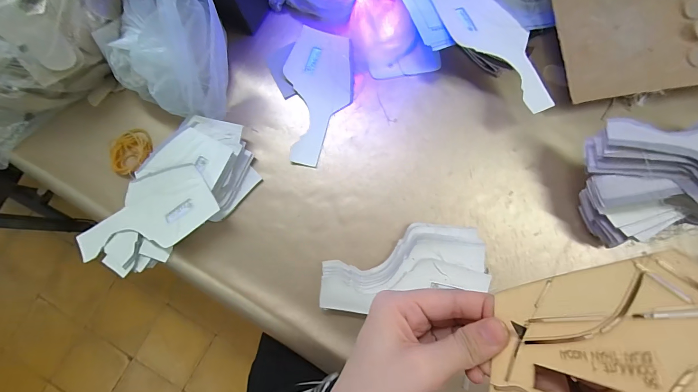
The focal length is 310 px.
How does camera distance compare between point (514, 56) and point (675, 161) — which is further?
point (514, 56)

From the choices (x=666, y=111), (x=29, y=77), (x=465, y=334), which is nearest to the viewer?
(x=465, y=334)

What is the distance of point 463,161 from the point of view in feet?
1.189

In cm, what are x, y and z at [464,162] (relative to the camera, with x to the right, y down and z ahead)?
(13.5, -3.9, 36.3)

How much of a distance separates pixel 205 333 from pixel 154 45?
37.67 inches

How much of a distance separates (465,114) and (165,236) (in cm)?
36.3

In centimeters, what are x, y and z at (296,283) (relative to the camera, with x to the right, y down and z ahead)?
(-5.9, 9.8, 34.7)

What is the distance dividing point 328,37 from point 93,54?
0.256m

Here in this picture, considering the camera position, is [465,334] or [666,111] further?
[666,111]

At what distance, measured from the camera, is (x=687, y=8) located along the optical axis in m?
0.329

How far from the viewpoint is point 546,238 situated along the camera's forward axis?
1.139 ft

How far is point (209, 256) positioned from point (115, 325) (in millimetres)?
978

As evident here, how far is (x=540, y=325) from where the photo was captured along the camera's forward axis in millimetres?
158

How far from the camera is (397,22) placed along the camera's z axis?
1.215 ft

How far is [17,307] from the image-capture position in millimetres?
1065

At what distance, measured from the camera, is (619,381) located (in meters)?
0.127

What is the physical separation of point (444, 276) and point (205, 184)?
0.267m

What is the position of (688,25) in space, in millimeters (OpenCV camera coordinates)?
(353, -178, 324)

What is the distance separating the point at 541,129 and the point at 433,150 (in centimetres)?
13.0

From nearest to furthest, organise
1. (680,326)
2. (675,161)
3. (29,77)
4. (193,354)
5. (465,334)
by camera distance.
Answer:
1. (680,326)
2. (465,334)
3. (675,161)
4. (29,77)
5. (193,354)

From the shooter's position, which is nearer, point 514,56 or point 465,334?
point 465,334

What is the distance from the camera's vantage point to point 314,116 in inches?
14.64

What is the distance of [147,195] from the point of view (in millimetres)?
339
